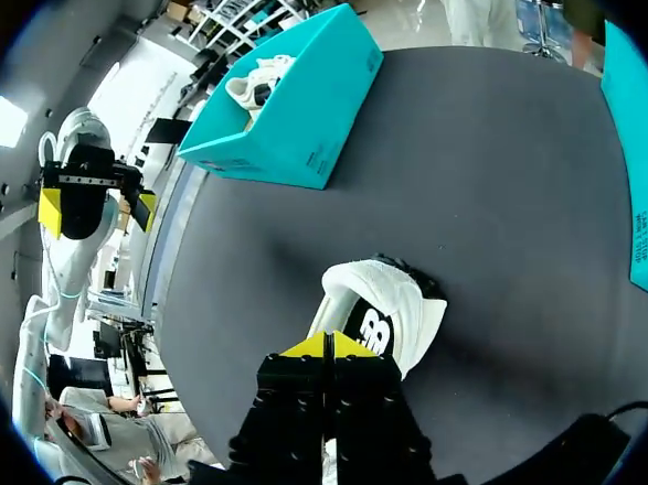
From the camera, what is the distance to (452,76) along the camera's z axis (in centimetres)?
23.5

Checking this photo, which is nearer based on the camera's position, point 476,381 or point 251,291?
point 476,381

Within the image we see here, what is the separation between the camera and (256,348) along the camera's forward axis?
12.61 inches

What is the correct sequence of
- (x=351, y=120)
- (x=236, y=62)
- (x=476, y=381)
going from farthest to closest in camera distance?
1. (x=236, y=62)
2. (x=351, y=120)
3. (x=476, y=381)

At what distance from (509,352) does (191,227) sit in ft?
2.352

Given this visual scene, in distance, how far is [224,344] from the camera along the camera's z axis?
14.60 inches

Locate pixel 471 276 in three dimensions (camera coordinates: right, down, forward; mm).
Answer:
(137, 31, 183)

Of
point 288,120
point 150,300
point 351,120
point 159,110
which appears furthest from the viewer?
point 159,110

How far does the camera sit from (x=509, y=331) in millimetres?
147

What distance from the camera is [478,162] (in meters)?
0.199

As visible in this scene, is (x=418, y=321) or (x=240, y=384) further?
(x=240, y=384)

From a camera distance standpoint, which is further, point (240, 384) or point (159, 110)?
point (159, 110)

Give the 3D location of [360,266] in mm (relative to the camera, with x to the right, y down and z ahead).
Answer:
(22, 14, 137)

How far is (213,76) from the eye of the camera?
2.322m

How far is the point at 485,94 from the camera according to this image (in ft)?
0.662

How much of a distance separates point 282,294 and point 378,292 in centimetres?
21.3

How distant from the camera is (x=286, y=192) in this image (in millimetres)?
364

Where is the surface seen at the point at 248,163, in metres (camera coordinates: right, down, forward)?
(-0.110, -0.116, 0.315)

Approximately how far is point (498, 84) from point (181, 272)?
2.617 feet

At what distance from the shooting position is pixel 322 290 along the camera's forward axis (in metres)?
0.277

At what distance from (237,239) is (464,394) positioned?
418mm

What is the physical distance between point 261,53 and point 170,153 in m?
1.289

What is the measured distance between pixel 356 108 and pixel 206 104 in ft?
1.242
